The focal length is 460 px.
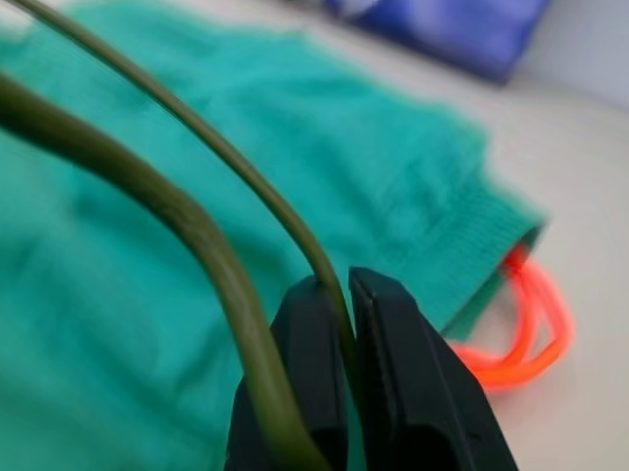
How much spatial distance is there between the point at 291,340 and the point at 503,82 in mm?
544

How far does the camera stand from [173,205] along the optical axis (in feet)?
0.21

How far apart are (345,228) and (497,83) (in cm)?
44.7

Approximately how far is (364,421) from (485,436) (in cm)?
1.8

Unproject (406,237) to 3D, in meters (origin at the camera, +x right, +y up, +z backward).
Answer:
(0.032, -0.001, -0.164)

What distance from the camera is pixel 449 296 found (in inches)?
5.99

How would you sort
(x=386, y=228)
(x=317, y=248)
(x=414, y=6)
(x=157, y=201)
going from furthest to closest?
(x=414, y=6)
(x=386, y=228)
(x=317, y=248)
(x=157, y=201)

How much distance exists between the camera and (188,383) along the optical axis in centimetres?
9.6

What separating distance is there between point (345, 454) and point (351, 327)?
2.6 centimetres

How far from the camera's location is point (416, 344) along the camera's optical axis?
70mm

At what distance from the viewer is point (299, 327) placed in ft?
0.23

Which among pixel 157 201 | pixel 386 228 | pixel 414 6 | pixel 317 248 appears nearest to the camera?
pixel 157 201

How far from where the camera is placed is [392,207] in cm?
16.5

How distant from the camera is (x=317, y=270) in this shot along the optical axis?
0.09 meters

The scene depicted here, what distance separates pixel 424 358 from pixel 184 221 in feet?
0.13

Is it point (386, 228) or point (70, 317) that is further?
point (386, 228)

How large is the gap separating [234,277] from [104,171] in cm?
2.3

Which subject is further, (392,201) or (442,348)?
(392,201)

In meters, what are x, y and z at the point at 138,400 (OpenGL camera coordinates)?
(-0.037, -0.035, -0.095)

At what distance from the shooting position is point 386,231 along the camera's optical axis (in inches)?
6.31

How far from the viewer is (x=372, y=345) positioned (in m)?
0.07

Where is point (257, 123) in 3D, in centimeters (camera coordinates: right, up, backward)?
(-2.1, 4.1, -16.9)
